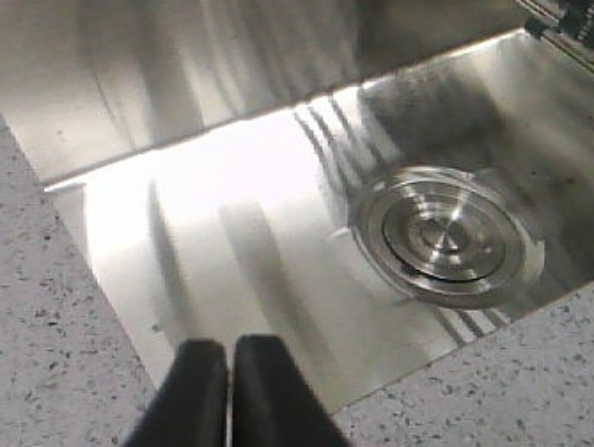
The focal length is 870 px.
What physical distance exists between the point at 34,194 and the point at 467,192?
0.44 meters

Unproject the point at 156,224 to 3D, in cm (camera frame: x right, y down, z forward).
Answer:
(-10.5, 0.1, 65.1)

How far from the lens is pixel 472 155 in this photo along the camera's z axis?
743mm

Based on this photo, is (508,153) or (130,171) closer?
(130,171)

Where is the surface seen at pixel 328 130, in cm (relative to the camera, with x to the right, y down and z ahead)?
(2.7, -8.0, 75.2)

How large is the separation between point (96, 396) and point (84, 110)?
0.25 meters

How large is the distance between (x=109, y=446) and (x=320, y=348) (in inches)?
12.89

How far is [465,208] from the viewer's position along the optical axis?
0.71m

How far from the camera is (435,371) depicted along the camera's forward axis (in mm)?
311

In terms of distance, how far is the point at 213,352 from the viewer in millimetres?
111

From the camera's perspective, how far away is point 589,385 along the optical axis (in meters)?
0.32

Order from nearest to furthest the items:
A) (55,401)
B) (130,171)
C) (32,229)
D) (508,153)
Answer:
1. (55,401)
2. (32,229)
3. (130,171)
4. (508,153)

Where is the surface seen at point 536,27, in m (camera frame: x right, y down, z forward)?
(0.152, -0.125, 0.565)

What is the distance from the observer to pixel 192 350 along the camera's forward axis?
11.1cm

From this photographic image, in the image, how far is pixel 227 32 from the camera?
1.910 ft

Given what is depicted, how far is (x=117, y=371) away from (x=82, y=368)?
12 millimetres

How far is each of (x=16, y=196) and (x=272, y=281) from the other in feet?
1.03

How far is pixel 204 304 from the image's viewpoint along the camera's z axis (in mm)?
596

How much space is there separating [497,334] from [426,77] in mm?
508

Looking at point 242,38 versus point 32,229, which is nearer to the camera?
point 32,229

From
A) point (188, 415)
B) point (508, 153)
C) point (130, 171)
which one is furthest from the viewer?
point (508, 153)

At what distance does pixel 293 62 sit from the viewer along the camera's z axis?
2.416 feet

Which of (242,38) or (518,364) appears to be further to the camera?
(242,38)
